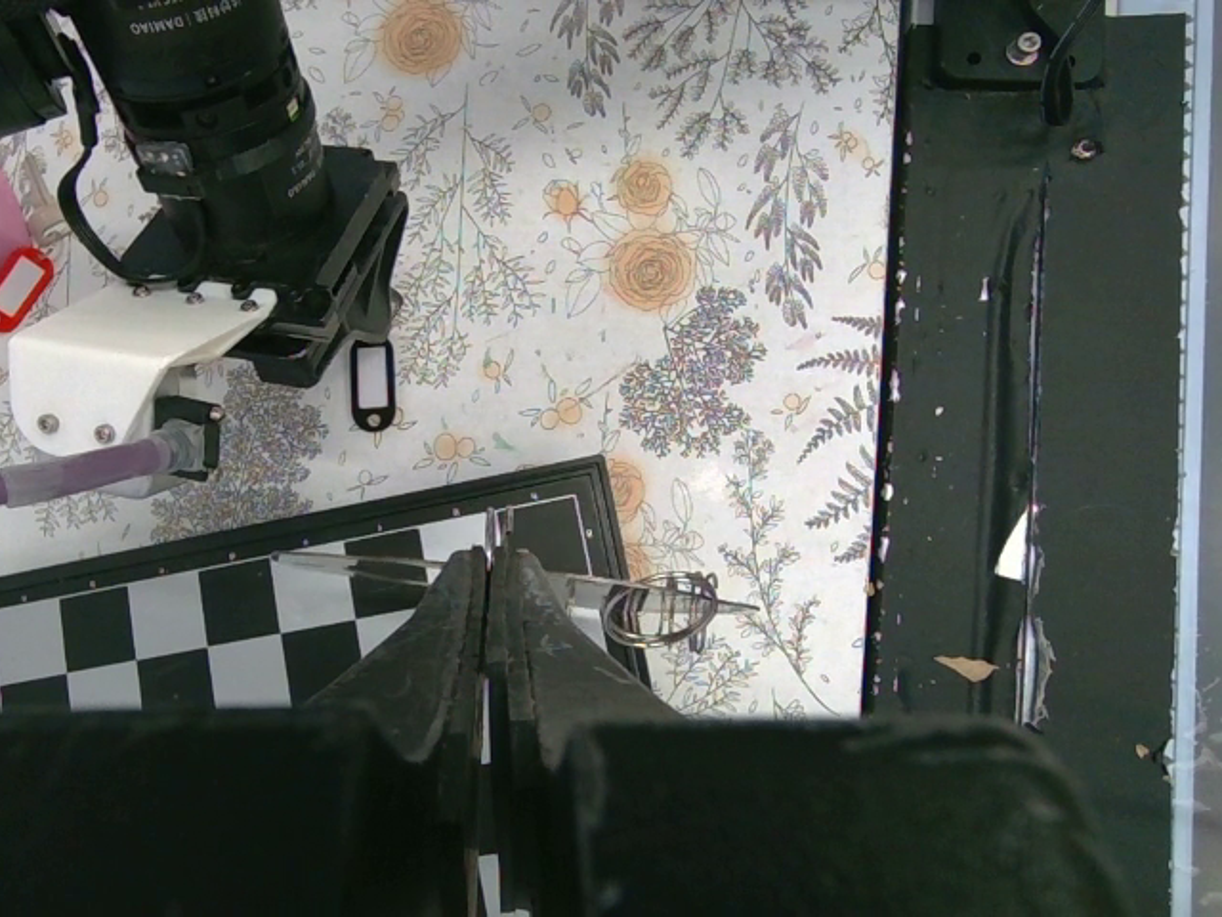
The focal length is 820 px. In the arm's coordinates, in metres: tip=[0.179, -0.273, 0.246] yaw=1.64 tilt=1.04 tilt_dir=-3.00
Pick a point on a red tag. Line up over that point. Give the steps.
Red tag: pixel (21, 281)
Spot straight below the gripper: (571, 590)
Offset right in the picture: about -0.286 m
Offset up in the picture: about 0.159 m
Picture right, in the arm's axes = (cos(yaw), sin(yaw)) = (cos(1.64), sin(1.64)) = (-0.069, 0.998)
Picture up, in the arm's axes = (-sin(yaw), cos(yaw)) = (-0.998, -0.069)
Move = offset right * picture right + offset up * picture up = -0.286 * (-0.069, 0.998) + 0.159 * (-0.998, -0.069) = (-0.139, -0.296) m
New position = tip + move = (0.179, -0.273) + (-0.139, -0.296) = (0.040, -0.569) m
Length of the move = sqrt((-0.139)^2 + (-0.296)^2) = 0.327 m
Lined up already (within 0.02 m)? 0.327 >= 0.02, so no
